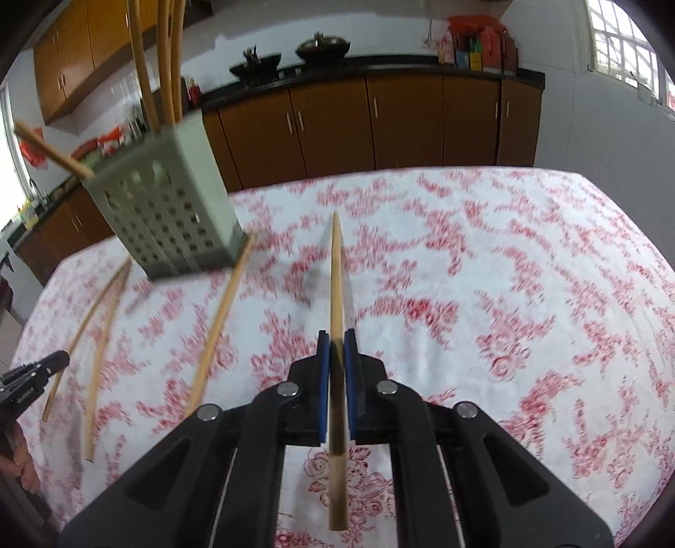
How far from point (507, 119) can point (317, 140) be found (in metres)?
1.166

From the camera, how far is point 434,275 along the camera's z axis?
0.653 feet

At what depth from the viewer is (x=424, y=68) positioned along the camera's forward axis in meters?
0.949

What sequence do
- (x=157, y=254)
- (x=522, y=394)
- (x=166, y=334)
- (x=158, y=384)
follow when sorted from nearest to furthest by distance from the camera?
(x=522, y=394) → (x=158, y=384) → (x=166, y=334) → (x=157, y=254)

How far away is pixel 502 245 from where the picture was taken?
0.213m

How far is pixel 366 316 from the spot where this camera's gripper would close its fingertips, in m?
0.056

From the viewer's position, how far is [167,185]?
17.1 centimetres

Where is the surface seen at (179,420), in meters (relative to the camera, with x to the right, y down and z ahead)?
(-0.109, 0.101, 0.135)

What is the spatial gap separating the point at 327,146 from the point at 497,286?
1.293 metres

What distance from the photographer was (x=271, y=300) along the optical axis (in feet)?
0.669

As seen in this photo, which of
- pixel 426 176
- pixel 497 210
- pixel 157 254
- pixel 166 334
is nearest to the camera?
pixel 166 334

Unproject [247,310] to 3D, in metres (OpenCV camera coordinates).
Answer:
(-0.071, 0.028, 0.200)

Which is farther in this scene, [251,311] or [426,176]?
[426,176]

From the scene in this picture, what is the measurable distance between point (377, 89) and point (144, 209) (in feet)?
4.203

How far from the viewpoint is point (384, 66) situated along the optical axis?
1.008 metres

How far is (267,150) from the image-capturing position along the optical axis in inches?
48.72

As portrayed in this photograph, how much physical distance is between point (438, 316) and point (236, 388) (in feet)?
0.481

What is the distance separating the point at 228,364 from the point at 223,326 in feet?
0.118

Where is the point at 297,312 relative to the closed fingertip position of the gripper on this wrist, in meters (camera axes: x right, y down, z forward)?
(-0.030, -0.008, 0.063)

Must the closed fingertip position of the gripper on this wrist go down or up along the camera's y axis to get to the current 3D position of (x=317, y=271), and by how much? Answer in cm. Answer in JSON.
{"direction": "up", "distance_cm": 3.9}

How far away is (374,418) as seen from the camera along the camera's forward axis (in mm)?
70

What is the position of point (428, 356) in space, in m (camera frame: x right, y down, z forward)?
(0.058, 0.052, 0.151)

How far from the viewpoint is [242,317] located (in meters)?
0.195

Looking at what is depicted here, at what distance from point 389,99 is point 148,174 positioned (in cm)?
130.2

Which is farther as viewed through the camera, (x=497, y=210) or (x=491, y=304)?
(x=497, y=210)

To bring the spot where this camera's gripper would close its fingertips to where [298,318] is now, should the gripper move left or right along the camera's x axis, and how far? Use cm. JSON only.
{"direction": "left", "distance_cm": 2.9}

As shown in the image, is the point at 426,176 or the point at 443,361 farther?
the point at 426,176
